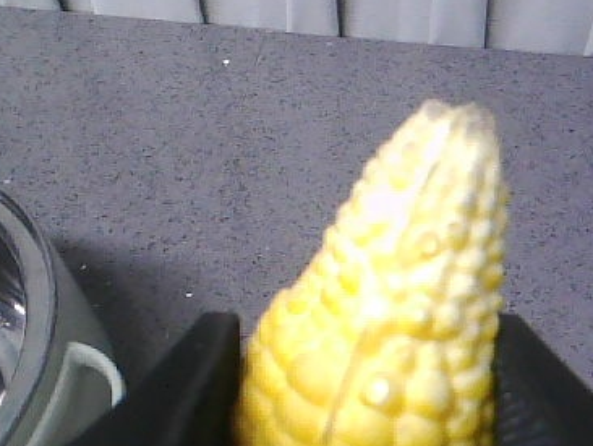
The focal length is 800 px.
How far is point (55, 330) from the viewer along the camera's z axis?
0.394 meters

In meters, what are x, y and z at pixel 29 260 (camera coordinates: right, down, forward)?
(-0.133, 0.018, 0.421)

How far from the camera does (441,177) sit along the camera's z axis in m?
0.106

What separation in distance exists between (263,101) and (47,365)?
1.096 ft

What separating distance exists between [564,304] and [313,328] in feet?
1.490

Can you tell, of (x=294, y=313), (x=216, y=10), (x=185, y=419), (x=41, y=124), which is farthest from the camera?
(x=216, y=10)

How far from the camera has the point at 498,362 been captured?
4.08 inches

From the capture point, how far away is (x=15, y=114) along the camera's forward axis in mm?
670

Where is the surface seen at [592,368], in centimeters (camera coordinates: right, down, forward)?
(18.3, 9.0, 49.4)

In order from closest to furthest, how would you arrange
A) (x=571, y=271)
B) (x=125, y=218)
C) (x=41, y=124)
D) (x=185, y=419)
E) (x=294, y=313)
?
(x=185, y=419)
(x=294, y=313)
(x=571, y=271)
(x=125, y=218)
(x=41, y=124)

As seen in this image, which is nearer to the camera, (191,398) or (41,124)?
(191,398)

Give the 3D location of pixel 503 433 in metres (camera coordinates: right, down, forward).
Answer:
(0.026, 0.027, 0.102)

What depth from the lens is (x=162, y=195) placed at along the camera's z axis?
60.7 centimetres

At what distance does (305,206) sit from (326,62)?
0.160m

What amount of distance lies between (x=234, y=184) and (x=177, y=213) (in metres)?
0.047

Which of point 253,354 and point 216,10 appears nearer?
point 253,354

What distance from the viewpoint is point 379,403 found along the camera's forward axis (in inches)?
3.87

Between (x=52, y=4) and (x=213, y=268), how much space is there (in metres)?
0.336

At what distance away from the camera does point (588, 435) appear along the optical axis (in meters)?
0.084

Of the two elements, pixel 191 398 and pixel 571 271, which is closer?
pixel 191 398

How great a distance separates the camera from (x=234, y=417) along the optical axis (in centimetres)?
11.0

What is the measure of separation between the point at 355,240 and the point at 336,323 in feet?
0.038

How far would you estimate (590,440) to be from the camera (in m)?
0.083
